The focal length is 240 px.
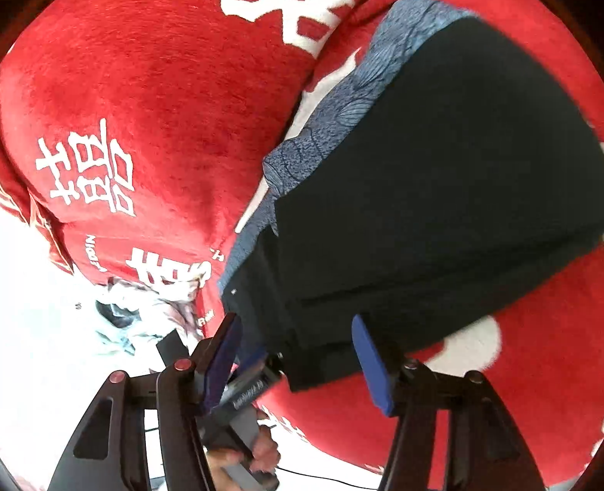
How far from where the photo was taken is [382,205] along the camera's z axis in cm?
12.2

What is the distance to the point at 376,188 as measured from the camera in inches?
4.80

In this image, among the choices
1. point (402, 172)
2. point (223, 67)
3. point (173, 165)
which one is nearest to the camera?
point (402, 172)

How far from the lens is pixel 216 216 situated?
41.0cm

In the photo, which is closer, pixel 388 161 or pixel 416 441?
pixel 416 441

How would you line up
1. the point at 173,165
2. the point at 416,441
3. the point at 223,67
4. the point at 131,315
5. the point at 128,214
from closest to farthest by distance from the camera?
1. the point at 416,441
2. the point at 223,67
3. the point at 173,165
4. the point at 128,214
5. the point at 131,315

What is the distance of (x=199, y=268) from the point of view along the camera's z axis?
72.2 centimetres

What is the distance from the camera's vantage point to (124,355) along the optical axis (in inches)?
31.49

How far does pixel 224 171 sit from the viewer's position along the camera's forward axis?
29.1 centimetres

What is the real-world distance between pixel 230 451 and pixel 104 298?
956mm

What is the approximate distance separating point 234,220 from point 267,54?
309 mm

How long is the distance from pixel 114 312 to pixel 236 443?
91.7 cm

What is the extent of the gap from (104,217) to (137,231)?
93 mm

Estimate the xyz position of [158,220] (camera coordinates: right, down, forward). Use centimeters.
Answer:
(-27.4, -5.1, 39.6)

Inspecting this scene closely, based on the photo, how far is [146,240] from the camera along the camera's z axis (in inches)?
19.82

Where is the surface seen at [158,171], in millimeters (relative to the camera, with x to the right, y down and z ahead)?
(-198, -106, 275)

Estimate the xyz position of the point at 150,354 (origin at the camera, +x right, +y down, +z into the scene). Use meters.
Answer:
(-0.627, 0.445, 0.760)

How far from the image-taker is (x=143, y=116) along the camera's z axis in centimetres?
19.7

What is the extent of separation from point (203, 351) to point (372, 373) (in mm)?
65

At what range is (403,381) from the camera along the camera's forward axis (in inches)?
2.57

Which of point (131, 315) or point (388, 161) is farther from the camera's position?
point (131, 315)

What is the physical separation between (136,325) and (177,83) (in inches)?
36.09

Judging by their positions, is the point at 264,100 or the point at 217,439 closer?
the point at 217,439
